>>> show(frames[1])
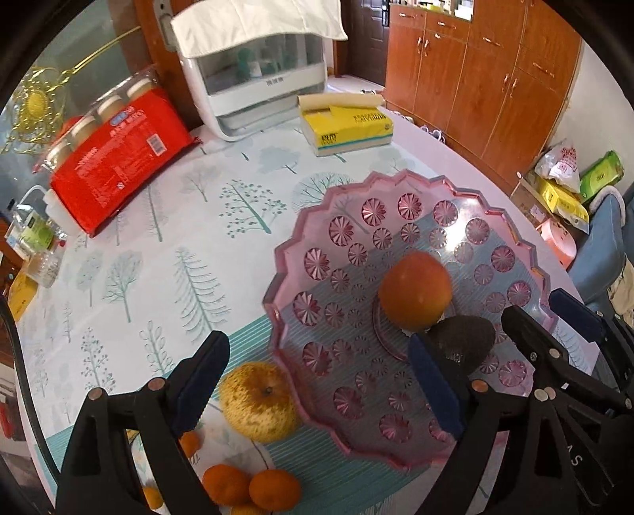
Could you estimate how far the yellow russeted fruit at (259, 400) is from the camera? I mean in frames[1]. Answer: 6.1 inches
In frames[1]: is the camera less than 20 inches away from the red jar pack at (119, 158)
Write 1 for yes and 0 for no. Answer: 1
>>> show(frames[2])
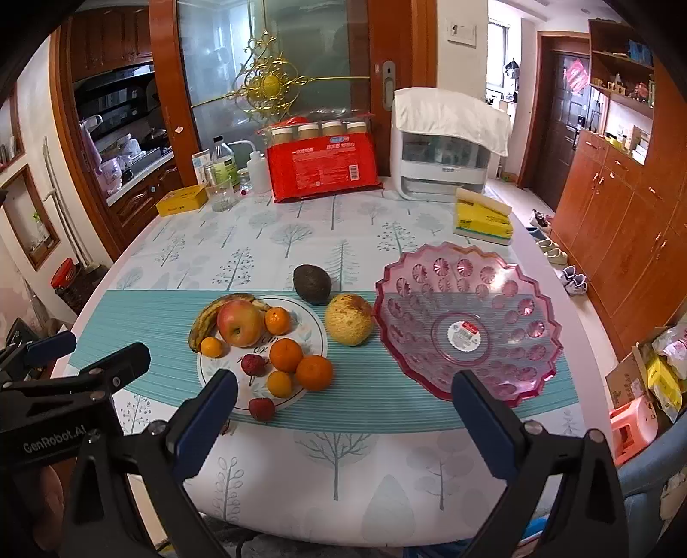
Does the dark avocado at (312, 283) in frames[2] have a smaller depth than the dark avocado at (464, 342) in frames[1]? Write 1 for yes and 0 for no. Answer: 0
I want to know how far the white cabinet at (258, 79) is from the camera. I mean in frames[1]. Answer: 12.2 inches
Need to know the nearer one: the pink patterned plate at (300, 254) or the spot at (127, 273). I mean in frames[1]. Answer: the pink patterned plate at (300, 254)
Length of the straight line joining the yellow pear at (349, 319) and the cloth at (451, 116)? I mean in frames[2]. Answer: 20.2 inches
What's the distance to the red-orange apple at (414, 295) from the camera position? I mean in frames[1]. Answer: 7.0 inches
